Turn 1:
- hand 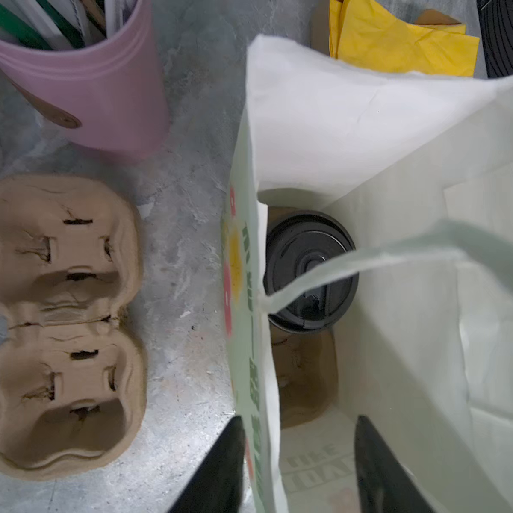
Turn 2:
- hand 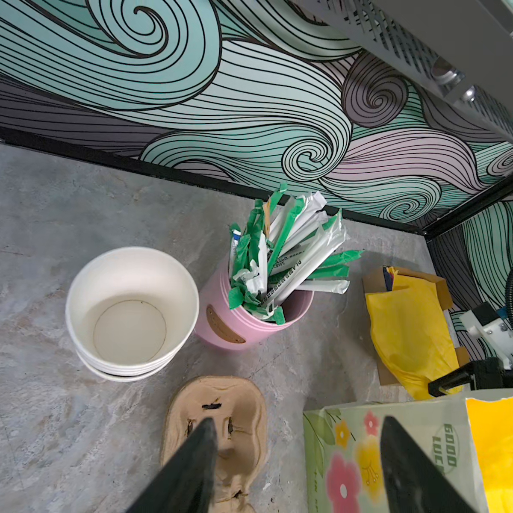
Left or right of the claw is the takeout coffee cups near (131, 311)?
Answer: For alignment with the takeout coffee cups near (131, 311), the direction of travel is left.
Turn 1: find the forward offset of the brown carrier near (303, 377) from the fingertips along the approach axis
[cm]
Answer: Only counting the approach direction, the brown carrier near (303, 377) is forward of the fingertip plane by 17.7cm.
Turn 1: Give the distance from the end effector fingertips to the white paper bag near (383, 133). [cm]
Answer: From the fingertips, the distance to the white paper bag near (383, 133) comes to 12.5cm.
